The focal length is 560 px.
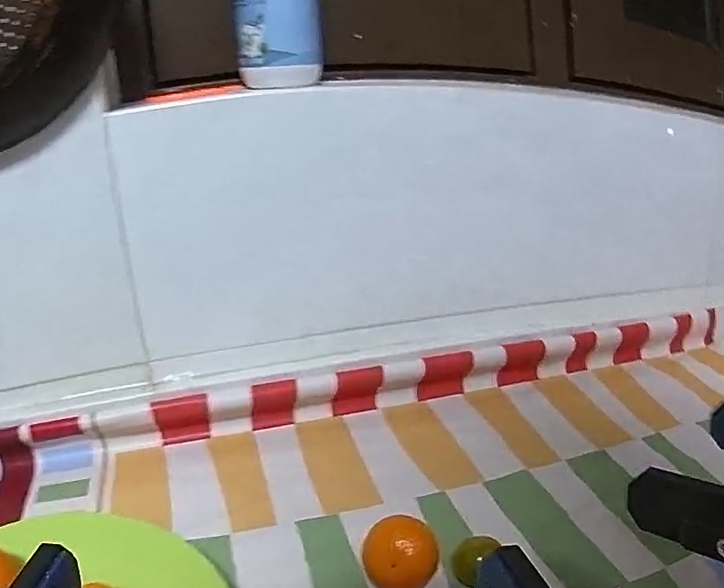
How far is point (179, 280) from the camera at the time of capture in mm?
387

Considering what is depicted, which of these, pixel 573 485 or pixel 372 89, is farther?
pixel 372 89

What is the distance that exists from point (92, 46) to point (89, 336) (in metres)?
0.208

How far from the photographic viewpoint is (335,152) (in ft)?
1.294

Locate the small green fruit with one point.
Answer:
[474,558]

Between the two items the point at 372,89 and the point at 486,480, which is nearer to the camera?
the point at 486,480

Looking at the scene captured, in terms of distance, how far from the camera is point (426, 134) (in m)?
0.411

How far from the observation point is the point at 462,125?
0.418 m

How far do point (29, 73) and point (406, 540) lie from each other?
341 mm

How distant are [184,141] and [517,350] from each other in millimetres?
310

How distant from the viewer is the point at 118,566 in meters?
0.262

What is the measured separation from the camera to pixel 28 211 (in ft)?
1.100

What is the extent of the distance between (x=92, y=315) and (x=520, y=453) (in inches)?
12.80

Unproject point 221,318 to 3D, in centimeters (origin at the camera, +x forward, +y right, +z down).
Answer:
(40.5, -10.3, 1.7)

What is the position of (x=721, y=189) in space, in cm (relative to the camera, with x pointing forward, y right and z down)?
(52.9, 40.2, -13.4)

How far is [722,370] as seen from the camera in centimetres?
49.2

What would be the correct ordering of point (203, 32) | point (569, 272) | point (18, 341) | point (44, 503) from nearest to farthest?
point (44, 503) → point (18, 341) → point (203, 32) → point (569, 272)

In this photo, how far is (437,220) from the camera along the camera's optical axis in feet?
1.431
